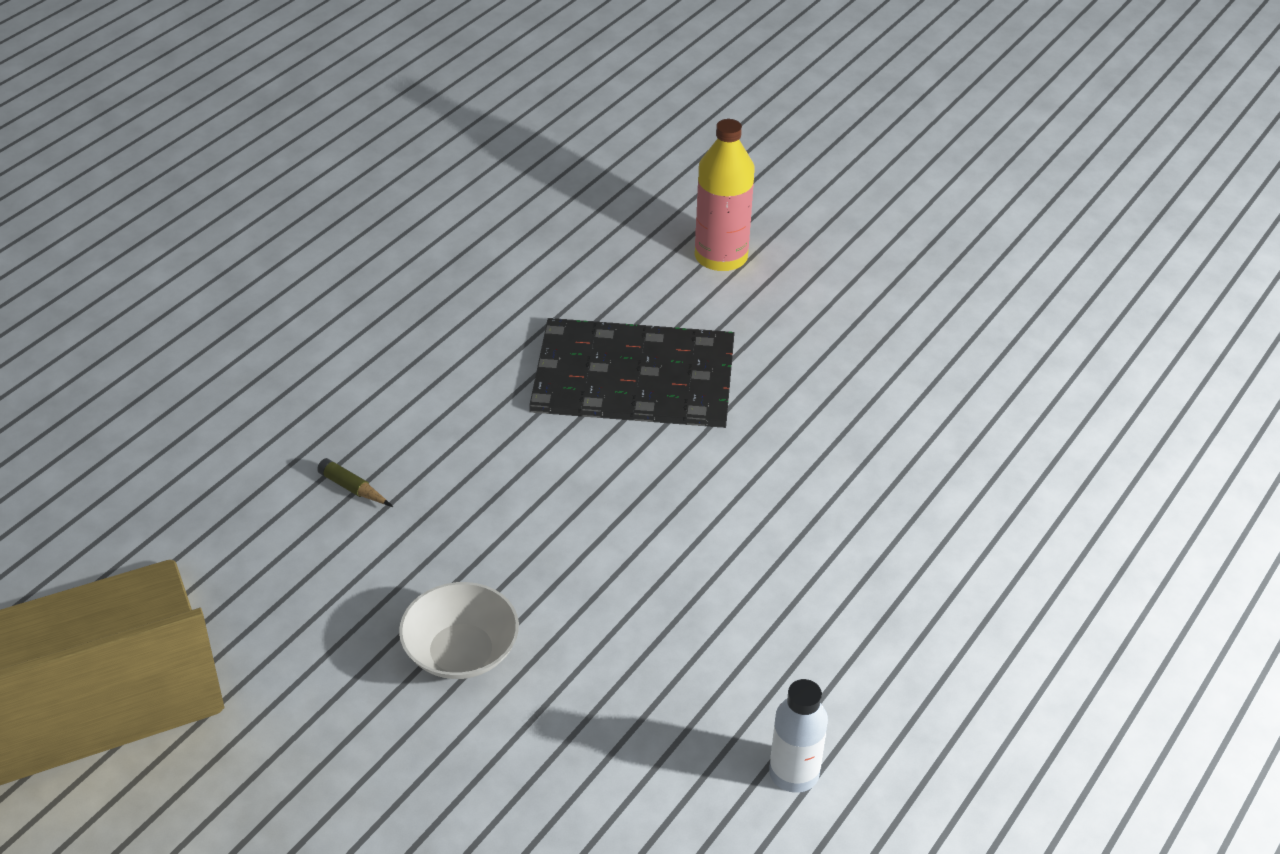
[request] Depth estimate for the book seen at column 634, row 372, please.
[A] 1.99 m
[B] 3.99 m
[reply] [A]
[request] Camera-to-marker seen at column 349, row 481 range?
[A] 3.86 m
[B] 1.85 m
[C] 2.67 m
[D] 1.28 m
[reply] [B]
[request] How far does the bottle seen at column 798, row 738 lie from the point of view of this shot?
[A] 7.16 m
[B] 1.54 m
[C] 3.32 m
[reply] [B]
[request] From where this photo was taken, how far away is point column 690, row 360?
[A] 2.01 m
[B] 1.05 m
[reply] [A]
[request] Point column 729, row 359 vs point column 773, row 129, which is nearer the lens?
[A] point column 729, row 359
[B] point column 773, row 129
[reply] [A]
